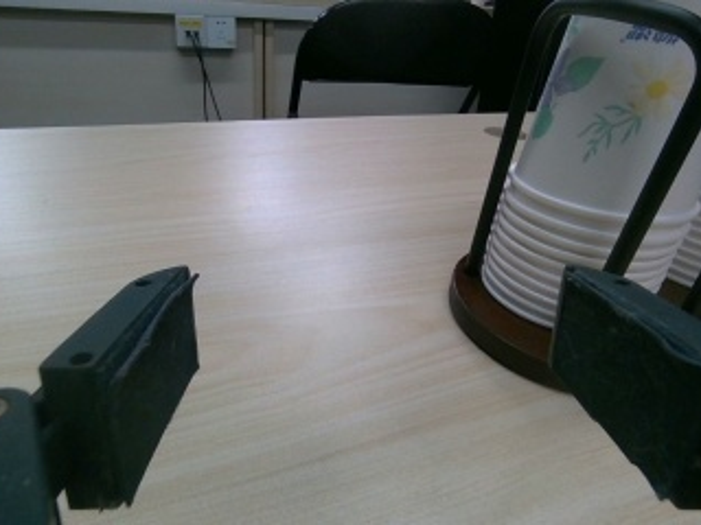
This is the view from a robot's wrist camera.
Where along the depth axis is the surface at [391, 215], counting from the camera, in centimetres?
The surface at [391, 215] sits about 32 cm away.

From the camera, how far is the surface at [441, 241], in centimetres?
29 cm.

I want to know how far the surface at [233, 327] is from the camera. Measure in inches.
The depth is 8 in.

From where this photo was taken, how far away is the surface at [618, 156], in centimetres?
It's 17 cm away.

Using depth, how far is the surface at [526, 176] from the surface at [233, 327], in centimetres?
Best guess: 14 cm.

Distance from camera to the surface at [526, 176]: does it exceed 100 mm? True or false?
true

